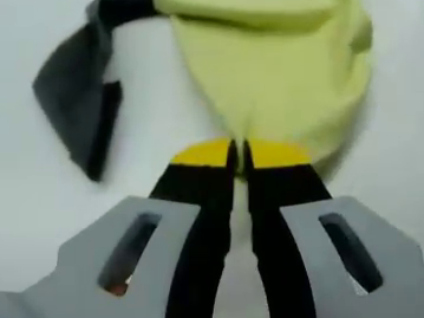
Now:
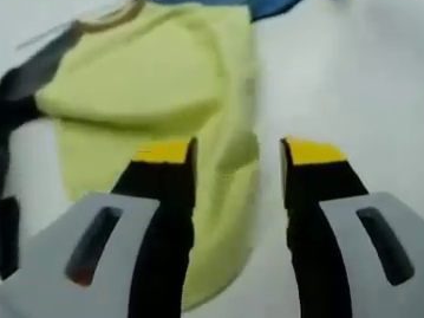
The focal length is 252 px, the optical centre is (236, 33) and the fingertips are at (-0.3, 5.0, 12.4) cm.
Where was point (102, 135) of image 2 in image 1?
[224, 30]
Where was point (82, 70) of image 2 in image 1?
out of view
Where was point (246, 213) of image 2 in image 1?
[364, 93]
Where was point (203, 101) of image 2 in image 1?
[321, 9]
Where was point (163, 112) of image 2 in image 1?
[285, 15]
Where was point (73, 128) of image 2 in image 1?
[191, 24]
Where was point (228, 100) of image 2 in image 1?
[342, 10]
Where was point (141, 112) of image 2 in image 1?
[263, 13]
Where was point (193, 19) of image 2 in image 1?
out of view
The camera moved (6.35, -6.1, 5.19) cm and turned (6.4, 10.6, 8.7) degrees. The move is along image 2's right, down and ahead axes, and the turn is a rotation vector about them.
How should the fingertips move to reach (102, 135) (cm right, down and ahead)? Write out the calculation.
Match in image 1: (224, 30)
Lens distortion: too large to triangulate
Depth by eye ≈ 18.8 cm
Right of the camera ≈ -12.0 cm
Down from the camera ≈ 9.1 cm
From the fingertips = (right, down, depth) − fingertips = (-12.0, 9.1, 18.8) − (-0.3, 5.0, 12.4) = (-11.7, 4.1, 6.4) cm
Would closing now pinch that exact spot? no
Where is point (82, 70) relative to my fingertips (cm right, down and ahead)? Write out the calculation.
Match in image 1: out of view, so can't triangulate
Depth by eye ≈ 25.4 cm
Right of the camera ≈ -18.2 cm
Down from the camera ≈ 4.4 cm
From the fingertips = (right, down, depth) − fingertips = (-18.2, 4.4, 25.4) − (-0.3, 5.0, 12.4) = (-17.9, -0.6, 13.0) cm
Would closing now pinch that exact spot? no
